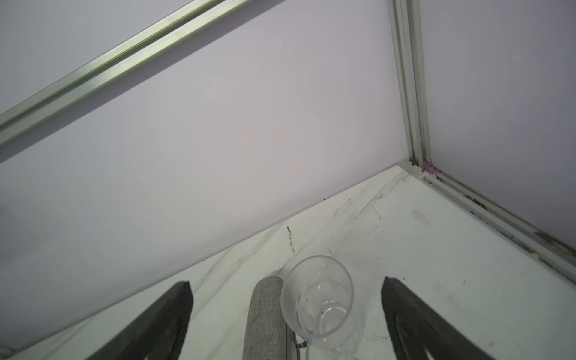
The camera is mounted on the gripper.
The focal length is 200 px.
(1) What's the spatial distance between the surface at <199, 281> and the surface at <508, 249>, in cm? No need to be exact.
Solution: About 51 cm apart.
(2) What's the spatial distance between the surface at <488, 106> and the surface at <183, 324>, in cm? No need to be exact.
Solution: About 40 cm apart.
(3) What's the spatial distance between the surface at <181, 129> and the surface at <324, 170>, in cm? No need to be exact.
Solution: About 30 cm apart.
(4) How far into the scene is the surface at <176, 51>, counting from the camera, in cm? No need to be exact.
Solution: Roughly 32 cm from the viewpoint.
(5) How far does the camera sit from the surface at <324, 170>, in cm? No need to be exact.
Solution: About 45 cm.
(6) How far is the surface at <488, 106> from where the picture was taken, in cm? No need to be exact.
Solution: I'd say 27 cm.
